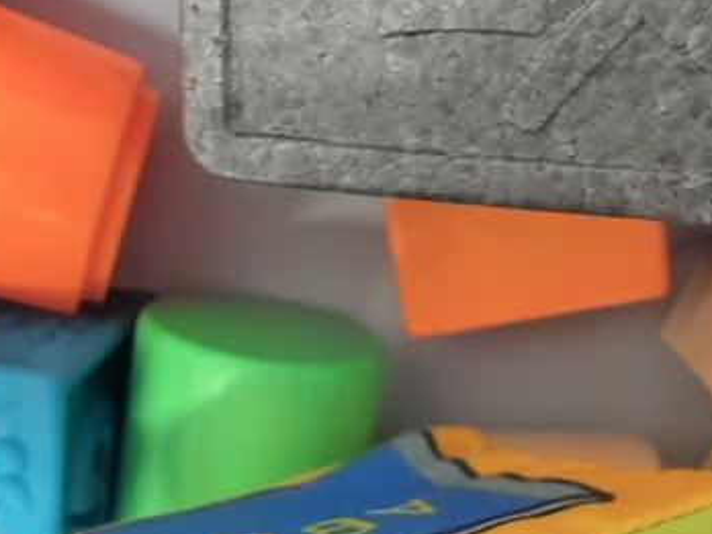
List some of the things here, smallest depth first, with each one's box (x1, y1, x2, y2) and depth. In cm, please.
1. green cylinder block: [121, 297, 385, 520], 16.0 cm
2. orange block: [387, 201, 669, 338], 16.7 cm
3. wooden rectangular block: [485, 430, 661, 471], 19.7 cm

